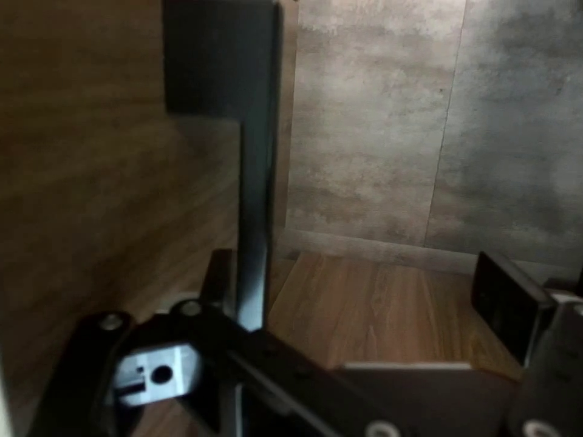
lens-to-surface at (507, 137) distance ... 825 mm
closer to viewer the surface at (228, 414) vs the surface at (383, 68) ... The surface at (228, 414)
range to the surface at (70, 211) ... 99 mm
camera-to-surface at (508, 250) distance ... 886 mm
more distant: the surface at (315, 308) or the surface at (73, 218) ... The surface at (315, 308)
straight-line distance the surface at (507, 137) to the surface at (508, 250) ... 220 mm
